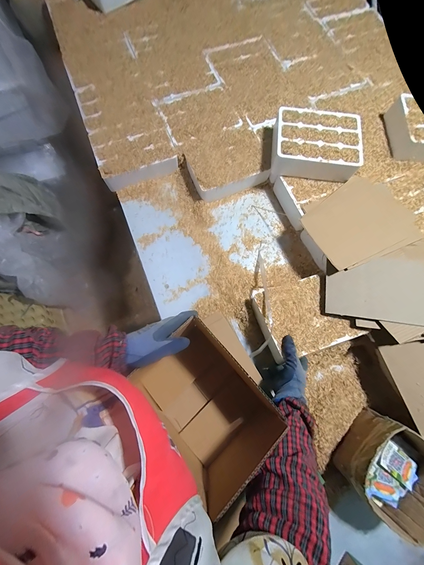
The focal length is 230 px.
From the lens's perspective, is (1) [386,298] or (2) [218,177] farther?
(2) [218,177]

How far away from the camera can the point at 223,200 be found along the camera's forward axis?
2.473 ft

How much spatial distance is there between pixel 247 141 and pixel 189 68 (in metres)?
0.349

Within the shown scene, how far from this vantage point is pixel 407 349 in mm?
550

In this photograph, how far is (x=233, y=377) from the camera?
1.778 ft

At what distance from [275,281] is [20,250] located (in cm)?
109.7

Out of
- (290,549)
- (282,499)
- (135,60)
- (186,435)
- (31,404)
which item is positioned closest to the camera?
(31,404)

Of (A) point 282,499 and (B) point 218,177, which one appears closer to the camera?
(A) point 282,499

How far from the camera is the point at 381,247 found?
60.6 cm

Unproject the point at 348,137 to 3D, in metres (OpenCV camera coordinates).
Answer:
(0.388, -0.412, 0.647)

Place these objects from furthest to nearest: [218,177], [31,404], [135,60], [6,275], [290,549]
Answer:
[6,275]
[135,60]
[218,177]
[290,549]
[31,404]

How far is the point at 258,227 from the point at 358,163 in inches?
12.41

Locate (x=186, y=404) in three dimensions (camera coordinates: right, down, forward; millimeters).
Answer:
(-60, 287, 535)

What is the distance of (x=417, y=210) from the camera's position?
0.686 metres

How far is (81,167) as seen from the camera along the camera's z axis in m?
1.300

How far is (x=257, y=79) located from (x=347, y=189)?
497mm

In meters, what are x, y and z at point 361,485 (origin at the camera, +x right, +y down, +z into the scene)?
(0.310, 0.421, 0.469)

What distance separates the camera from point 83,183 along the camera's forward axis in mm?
1352

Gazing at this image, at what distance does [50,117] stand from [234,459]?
1485 millimetres

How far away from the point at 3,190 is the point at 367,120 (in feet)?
5.059

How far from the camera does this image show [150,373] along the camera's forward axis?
54.9 centimetres

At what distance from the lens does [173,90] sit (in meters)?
0.766

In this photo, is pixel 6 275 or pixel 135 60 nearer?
pixel 135 60
